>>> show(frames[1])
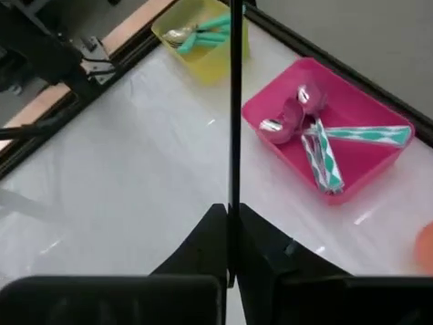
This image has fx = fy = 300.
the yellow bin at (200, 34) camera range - 55 cm
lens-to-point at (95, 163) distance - 59 cm
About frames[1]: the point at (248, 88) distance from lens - 53 cm
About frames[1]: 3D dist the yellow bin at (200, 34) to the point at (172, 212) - 33 cm
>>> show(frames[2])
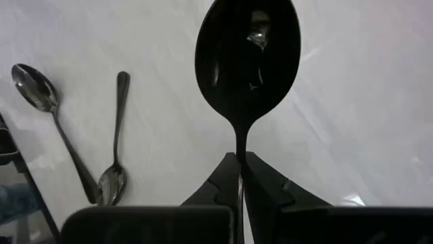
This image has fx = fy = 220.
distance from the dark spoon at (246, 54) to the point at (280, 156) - 18 cm
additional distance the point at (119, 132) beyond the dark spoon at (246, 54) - 20 cm
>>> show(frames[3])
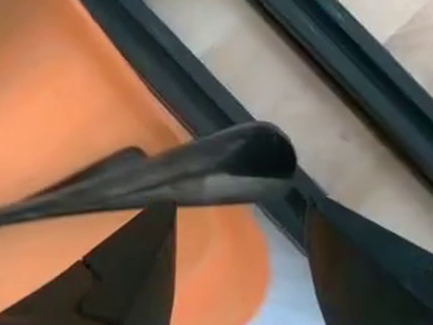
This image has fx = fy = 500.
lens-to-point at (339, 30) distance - 19 cm
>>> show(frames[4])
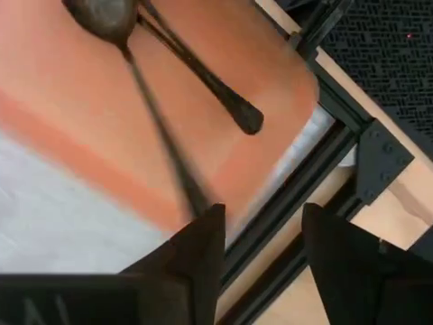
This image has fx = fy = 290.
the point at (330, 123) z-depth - 25 cm
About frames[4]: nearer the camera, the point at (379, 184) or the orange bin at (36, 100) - The orange bin at (36, 100)
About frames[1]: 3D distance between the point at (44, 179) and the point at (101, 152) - 16 cm
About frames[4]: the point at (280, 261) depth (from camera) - 30 cm
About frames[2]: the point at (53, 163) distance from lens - 30 cm
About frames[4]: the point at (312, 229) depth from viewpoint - 9 cm
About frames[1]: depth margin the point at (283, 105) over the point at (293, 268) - 40 cm
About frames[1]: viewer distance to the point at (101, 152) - 60 cm
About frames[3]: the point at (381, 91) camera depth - 20 cm
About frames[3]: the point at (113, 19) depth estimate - 19 cm
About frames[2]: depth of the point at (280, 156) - 24 cm
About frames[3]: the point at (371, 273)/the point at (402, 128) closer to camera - The point at (371, 273)
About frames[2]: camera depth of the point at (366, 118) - 22 cm
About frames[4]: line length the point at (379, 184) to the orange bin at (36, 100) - 29 cm
